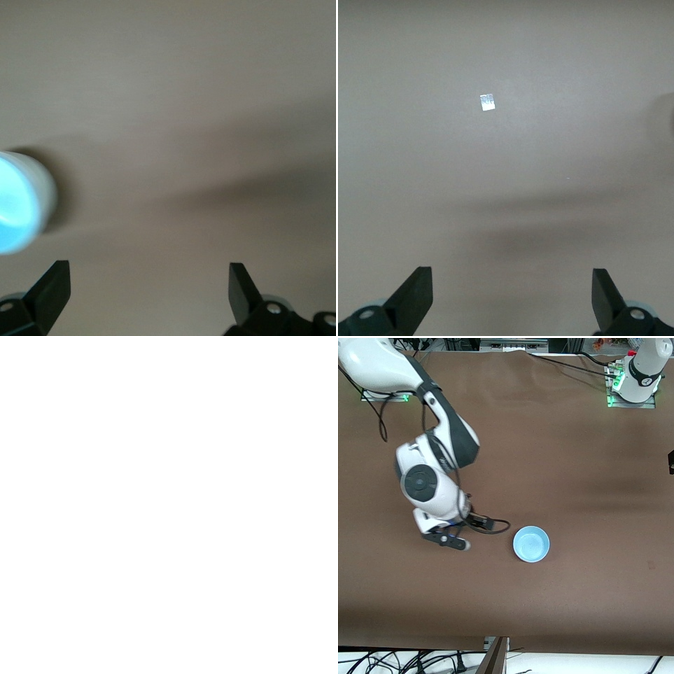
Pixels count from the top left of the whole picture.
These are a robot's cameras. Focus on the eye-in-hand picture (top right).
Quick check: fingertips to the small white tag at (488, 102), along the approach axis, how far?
37.9 cm
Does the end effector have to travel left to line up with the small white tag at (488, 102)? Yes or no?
yes
